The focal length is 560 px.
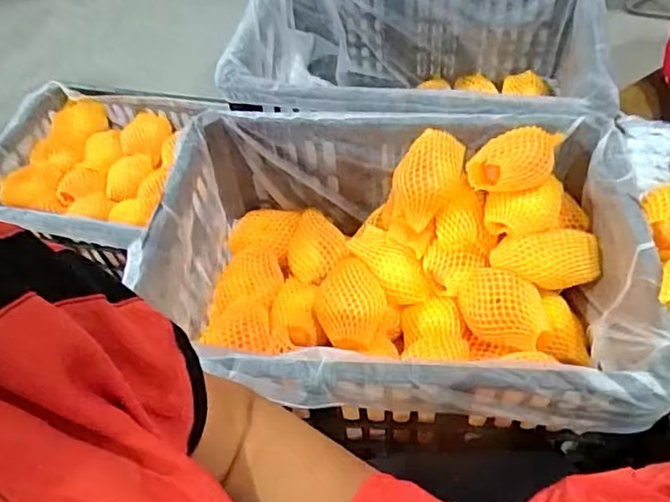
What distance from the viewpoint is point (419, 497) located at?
31.8 cm

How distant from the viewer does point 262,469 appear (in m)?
0.369

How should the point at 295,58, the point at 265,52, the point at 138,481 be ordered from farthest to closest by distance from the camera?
the point at 295,58
the point at 265,52
the point at 138,481

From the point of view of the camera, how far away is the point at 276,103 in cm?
73.8

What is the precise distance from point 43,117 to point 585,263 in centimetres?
114.4

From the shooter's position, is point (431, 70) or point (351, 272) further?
point (431, 70)

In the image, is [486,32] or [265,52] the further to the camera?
[486,32]

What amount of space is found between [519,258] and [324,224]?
11.01 inches

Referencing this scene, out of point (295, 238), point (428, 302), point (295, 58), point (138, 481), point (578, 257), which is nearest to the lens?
point (138, 481)

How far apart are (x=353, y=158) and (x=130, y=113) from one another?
709 millimetres

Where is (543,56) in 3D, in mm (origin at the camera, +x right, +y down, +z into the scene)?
(399, -373, 1047)

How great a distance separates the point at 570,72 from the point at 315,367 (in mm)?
797

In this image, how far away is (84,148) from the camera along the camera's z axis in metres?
1.228

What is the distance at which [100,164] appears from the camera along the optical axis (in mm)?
1207

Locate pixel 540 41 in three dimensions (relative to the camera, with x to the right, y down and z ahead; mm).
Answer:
(383, -391, 1017)

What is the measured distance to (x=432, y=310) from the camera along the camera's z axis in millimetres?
681

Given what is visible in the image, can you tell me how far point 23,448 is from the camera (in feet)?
0.726

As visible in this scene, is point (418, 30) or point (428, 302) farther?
point (418, 30)

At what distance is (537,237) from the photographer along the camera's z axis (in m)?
0.628

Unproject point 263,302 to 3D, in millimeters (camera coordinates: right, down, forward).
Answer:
(-90, 66, 716)

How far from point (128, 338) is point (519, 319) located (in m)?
0.442

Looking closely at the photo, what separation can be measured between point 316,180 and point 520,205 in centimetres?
27.4

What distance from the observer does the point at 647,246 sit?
52.2 cm
